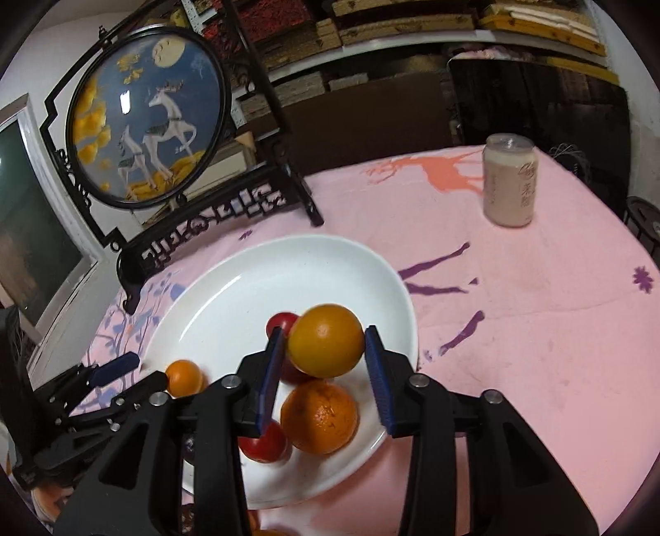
Relative to the camera, the point at 247,263 sits at a depth of 28 centimetres.
The vector from the point at 165,230 to the point at 201,103 has a length of 22 centimetres.
From the lens, the point at 201,103 is about 28 centimetres away.
